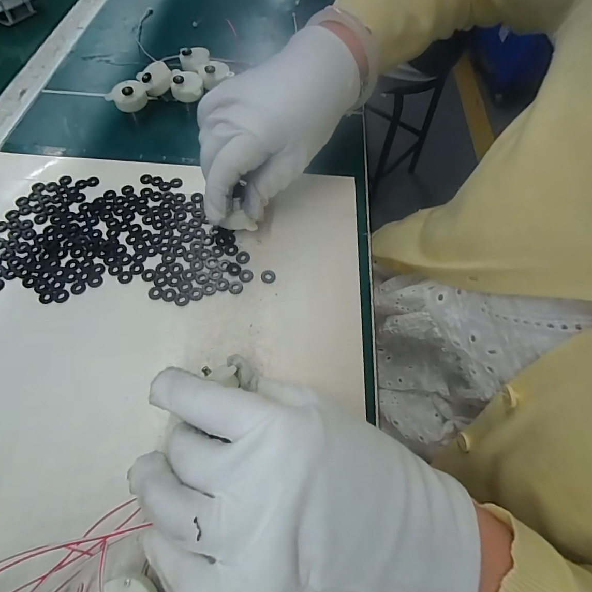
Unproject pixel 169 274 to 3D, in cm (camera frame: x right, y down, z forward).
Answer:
(-9.7, -1.7, 25.1)

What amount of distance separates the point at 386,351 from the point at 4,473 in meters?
0.322

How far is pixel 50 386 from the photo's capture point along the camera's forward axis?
0.212 metres

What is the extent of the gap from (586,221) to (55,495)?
30.8 cm

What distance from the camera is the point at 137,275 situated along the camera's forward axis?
24.9 cm

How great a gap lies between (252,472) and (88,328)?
0.157 meters

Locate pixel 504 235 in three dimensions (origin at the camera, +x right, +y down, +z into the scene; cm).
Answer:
(11.7, -3.6, 21.0)

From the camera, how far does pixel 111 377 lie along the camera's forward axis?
217mm

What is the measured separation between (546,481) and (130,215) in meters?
0.322

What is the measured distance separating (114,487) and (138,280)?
0.133 metres

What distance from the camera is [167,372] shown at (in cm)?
18.6

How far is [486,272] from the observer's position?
8.79 inches

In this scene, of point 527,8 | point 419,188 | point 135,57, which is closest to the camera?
point 527,8

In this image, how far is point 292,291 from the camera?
0.254 meters

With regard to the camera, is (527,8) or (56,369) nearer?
(56,369)

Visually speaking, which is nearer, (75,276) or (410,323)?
(75,276)

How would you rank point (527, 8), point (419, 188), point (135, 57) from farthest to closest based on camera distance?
point (419, 188), point (135, 57), point (527, 8)

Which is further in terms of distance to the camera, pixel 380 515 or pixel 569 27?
pixel 569 27

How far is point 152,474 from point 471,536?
0.143 m

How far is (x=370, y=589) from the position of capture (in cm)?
15.7

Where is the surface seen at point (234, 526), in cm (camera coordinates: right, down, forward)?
(-2.7, 9.6, 14.8)

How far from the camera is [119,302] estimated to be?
9.38 inches

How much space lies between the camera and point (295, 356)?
0.233m
